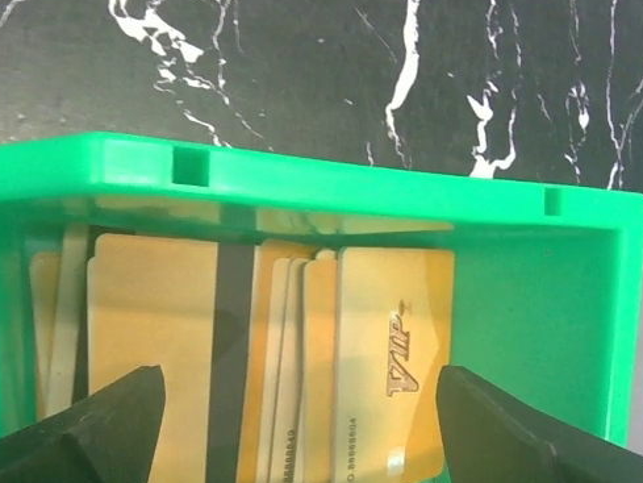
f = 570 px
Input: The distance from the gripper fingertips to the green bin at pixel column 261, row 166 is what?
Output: 6.3 centimeters
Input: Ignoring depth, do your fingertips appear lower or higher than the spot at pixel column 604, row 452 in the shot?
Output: higher
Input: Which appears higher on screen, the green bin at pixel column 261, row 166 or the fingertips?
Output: the green bin at pixel column 261, row 166
